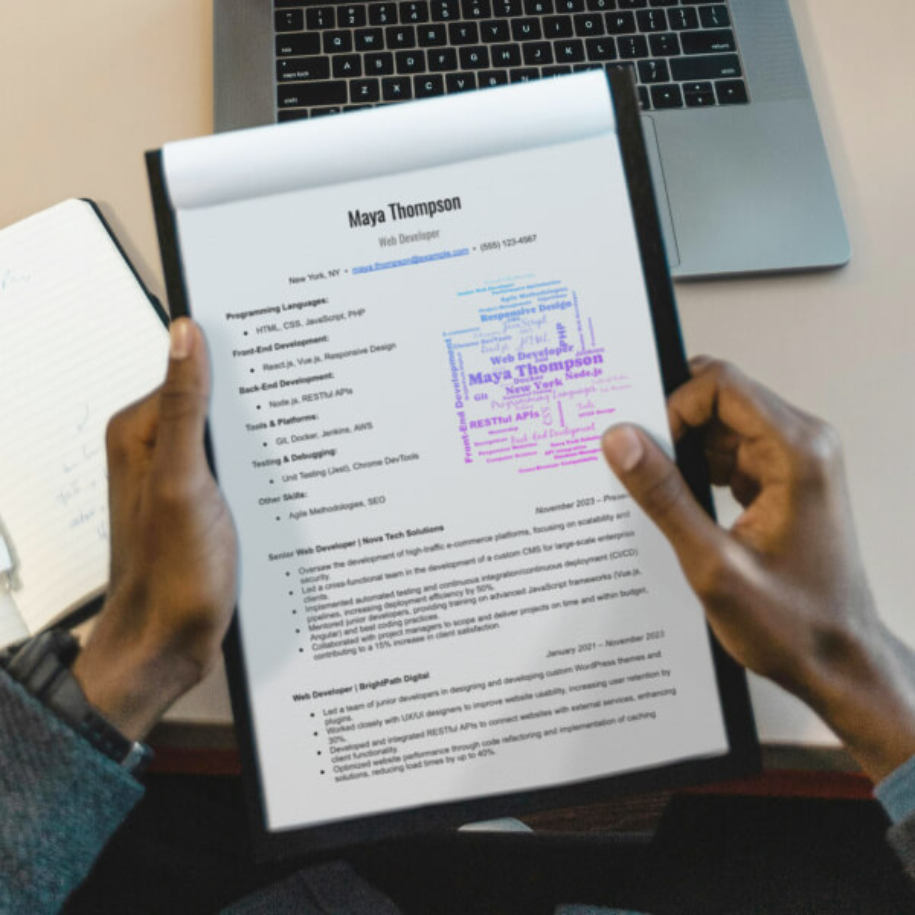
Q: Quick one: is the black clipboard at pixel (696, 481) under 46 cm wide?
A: Yes.
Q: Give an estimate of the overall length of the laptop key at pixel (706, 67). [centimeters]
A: 3.9 cm.
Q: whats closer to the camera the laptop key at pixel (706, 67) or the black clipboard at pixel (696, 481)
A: The black clipboard.
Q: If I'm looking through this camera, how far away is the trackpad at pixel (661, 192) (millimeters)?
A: 705 mm.
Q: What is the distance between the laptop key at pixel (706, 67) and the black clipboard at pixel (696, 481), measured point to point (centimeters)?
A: 28.9 cm.
